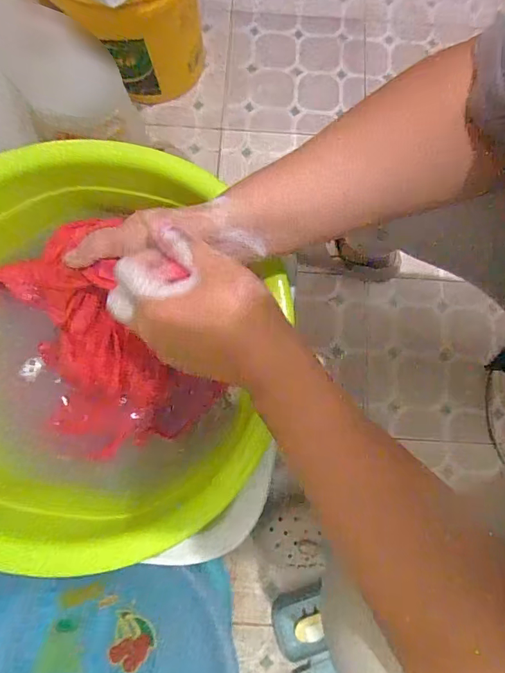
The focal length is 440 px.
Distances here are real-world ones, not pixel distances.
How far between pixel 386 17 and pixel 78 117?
712 mm

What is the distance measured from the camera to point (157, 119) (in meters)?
0.862

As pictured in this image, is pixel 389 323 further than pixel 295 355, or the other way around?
pixel 389 323

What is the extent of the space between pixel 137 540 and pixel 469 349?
697 mm

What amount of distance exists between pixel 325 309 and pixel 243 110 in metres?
0.446

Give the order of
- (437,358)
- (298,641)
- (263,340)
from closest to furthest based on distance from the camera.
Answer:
1. (263,340)
2. (298,641)
3. (437,358)

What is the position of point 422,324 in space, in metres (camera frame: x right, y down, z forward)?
(0.334, -0.025, 0.832)

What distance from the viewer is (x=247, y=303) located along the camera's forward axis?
261 millimetres

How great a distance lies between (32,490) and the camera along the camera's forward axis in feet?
1.341

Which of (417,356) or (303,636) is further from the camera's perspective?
(417,356)

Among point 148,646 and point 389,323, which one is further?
point 389,323

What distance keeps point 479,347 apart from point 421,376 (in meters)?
0.126

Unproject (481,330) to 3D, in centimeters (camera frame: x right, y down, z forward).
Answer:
(44.3, -1.3, 81.4)

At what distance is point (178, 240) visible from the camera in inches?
10.39

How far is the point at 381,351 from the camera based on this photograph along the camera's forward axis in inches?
32.91

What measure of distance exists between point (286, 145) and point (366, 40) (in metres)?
0.310

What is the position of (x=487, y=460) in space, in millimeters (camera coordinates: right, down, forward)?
(418, 216, 768)

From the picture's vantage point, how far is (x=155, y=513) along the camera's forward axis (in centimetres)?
36.0

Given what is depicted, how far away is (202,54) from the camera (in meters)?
0.867

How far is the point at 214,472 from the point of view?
364 mm

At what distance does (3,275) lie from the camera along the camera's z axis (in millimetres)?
443

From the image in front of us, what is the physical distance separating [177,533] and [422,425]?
0.590 metres

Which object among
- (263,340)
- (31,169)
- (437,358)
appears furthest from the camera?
(437,358)
